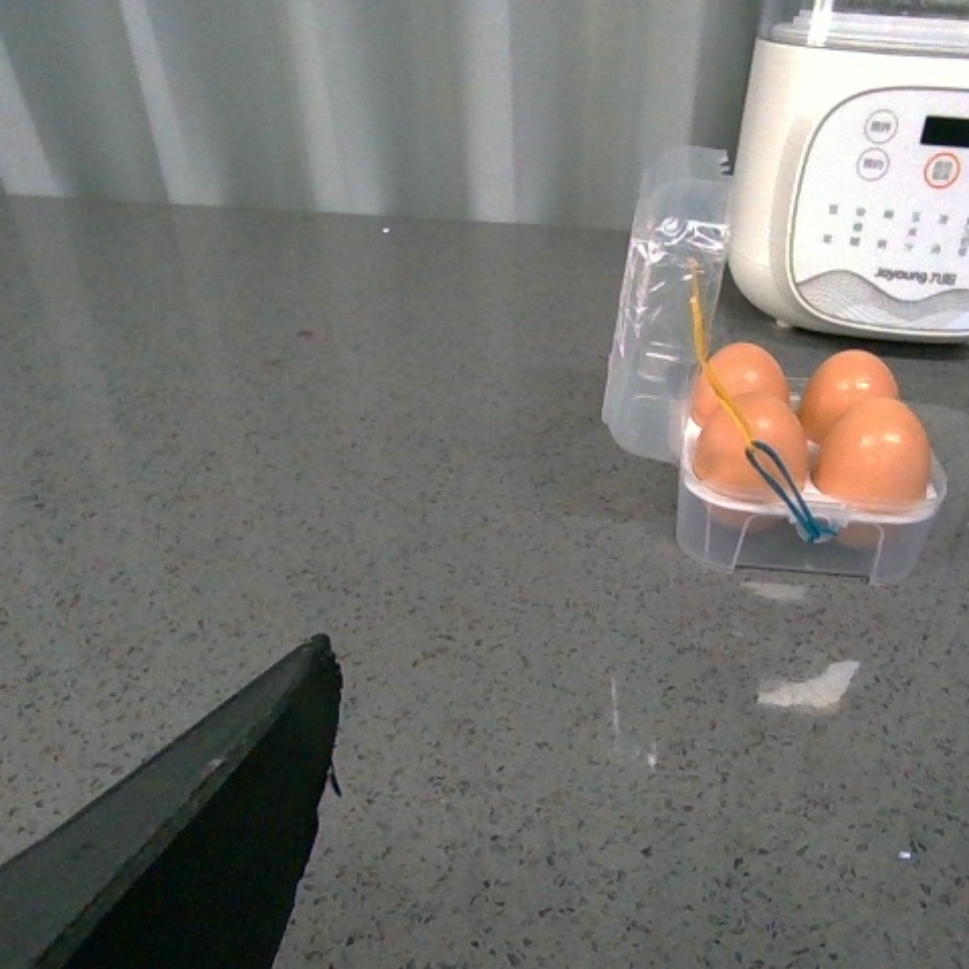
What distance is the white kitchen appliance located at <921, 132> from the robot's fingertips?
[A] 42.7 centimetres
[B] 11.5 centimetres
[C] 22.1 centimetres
A
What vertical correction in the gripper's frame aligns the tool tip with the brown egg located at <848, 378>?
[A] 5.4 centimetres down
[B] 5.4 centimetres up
A
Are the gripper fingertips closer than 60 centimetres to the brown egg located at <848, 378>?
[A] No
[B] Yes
B
